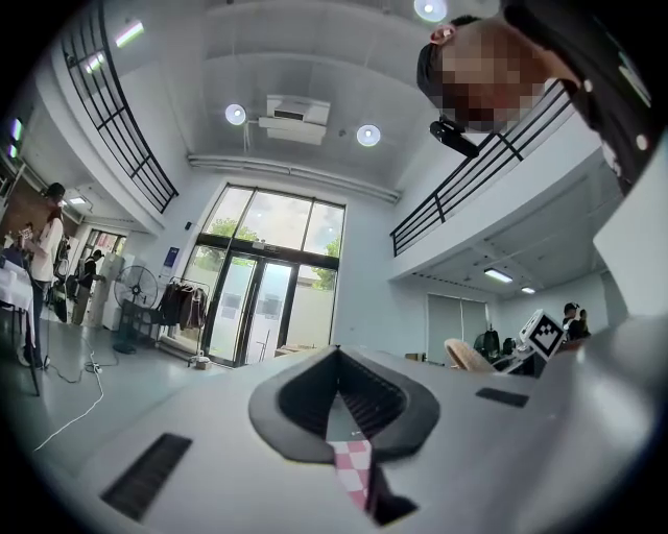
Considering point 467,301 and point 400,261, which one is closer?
point 400,261

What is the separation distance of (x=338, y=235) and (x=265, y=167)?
2619mm

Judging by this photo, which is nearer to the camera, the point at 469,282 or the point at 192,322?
the point at 192,322

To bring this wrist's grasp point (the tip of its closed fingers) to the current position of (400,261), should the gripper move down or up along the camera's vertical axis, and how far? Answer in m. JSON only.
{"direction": "up", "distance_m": 0.228}

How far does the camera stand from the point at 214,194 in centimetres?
329.9

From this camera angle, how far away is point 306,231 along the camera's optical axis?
3702mm

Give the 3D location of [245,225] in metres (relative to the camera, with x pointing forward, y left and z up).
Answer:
(3.450, 2.137, 1.067)

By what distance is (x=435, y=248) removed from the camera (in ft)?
7.117

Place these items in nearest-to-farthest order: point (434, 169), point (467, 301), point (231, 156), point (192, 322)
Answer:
point (192, 322) → point (434, 169) → point (231, 156) → point (467, 301)

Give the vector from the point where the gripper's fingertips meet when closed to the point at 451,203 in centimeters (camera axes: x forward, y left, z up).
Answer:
(201.6, -192.6, 114.1)

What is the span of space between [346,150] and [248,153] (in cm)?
268.1

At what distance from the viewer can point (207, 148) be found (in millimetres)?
3236

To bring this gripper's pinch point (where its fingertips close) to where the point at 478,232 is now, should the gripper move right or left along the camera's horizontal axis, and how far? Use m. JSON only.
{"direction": "right", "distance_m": 1.722}

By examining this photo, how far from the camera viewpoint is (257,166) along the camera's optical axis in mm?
3400

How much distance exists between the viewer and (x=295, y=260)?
11.106ft

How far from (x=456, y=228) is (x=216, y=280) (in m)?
4.395

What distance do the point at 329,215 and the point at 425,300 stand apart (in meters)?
3.295

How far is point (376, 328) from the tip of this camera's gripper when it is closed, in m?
3.283

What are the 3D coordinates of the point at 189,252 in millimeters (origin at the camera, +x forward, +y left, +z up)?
(2878, 3350, 390)

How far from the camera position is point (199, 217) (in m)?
2.988

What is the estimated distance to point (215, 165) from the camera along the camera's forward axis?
325.8cm

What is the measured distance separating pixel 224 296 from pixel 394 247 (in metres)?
3.992

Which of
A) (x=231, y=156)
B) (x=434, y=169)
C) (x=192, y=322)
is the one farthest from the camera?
(x=231, y=156)

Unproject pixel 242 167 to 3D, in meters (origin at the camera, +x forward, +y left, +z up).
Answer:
(3.398, 2.425, 2.728)

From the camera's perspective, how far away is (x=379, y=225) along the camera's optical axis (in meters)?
3.914

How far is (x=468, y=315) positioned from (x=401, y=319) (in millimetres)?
2698
